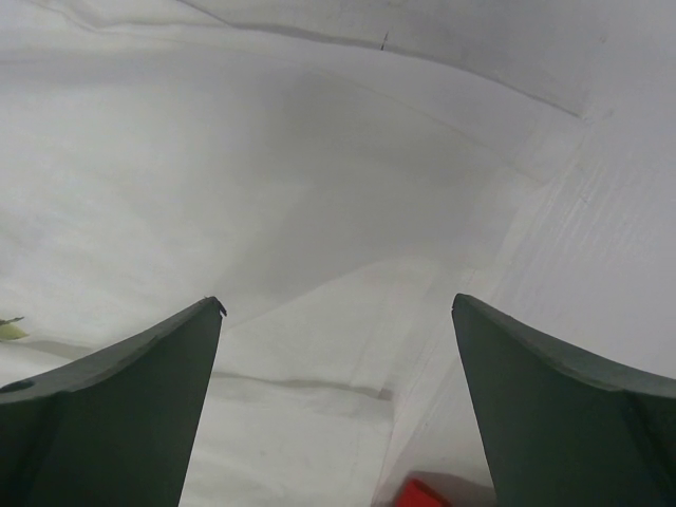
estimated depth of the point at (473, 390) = 13 cm.
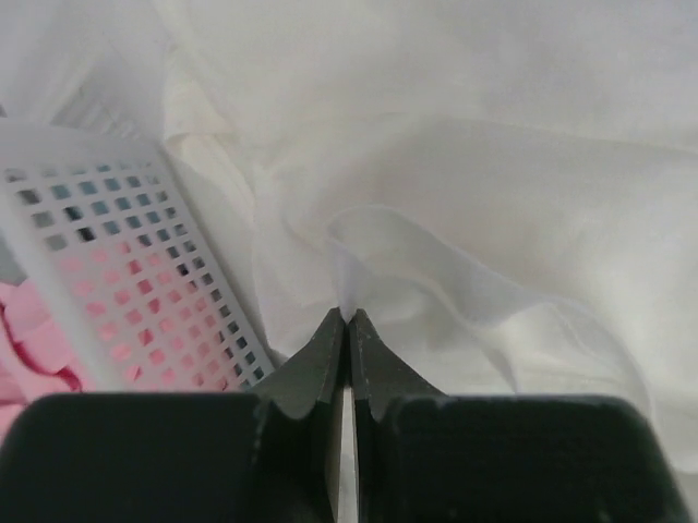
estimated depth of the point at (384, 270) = 20 cm.
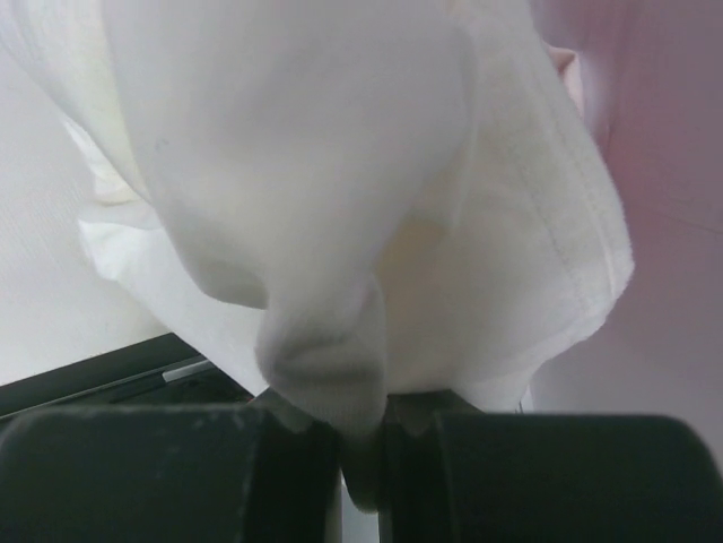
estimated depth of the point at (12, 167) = 37 cm.
